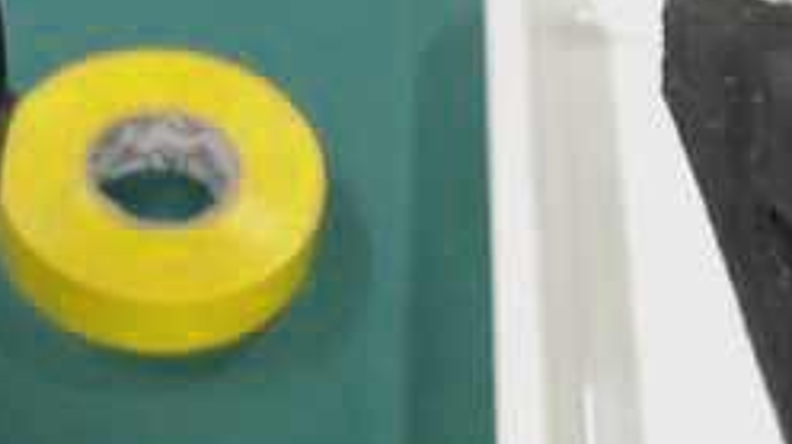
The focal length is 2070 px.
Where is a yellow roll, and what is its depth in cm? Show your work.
Pixel: (154, 289)
Edges: (2, 190), (320, 213)
Span in pixels = √((320 − 2)² + (213 − 190)²) = 319 px
Actual span ≈ 6.9 cm
Distance from the camera = focal length × actual span / span in pixels = 2070 × 6.9 / 319 = 44.8 cm
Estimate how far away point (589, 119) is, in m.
0.510
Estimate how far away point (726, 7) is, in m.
0.144
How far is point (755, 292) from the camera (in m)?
0.137
